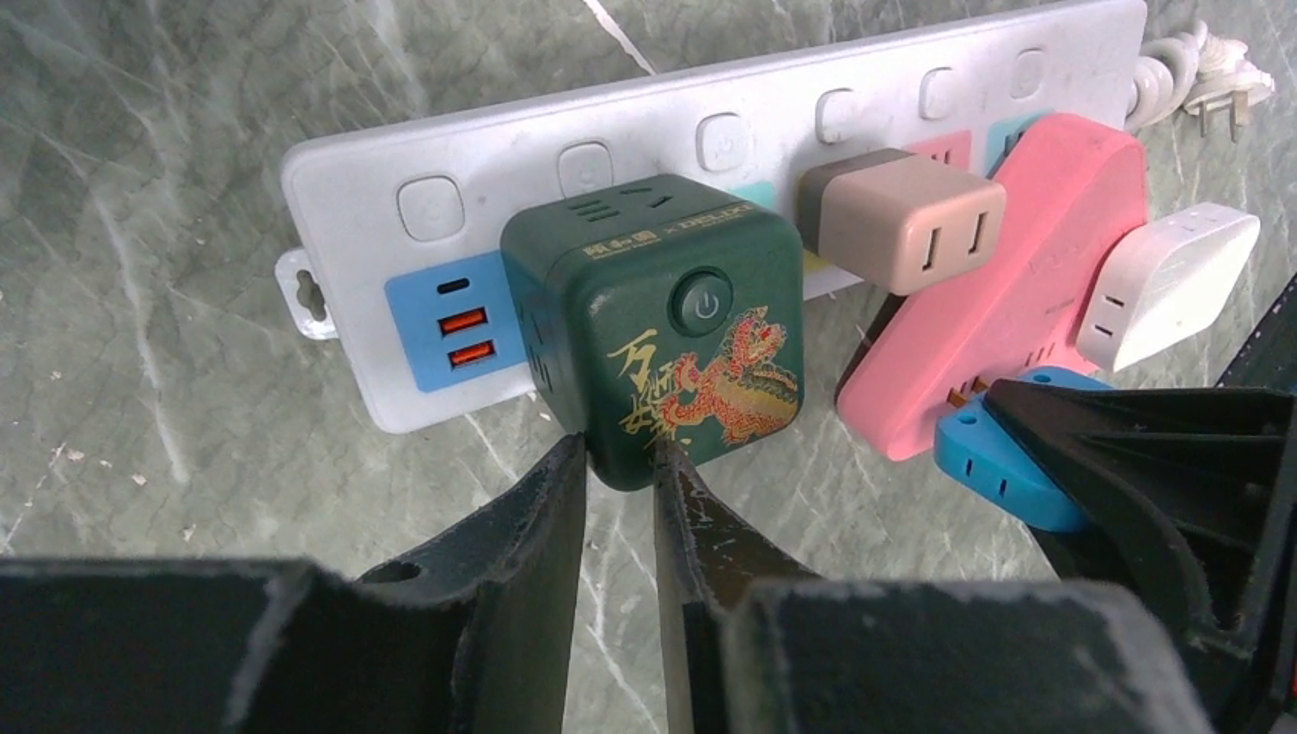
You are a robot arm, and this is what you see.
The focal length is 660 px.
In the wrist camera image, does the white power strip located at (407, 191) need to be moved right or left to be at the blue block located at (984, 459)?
right
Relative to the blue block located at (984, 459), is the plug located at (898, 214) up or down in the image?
up
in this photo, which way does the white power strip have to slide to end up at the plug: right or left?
right
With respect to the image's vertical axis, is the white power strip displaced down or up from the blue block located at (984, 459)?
up
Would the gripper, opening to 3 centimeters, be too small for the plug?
yes
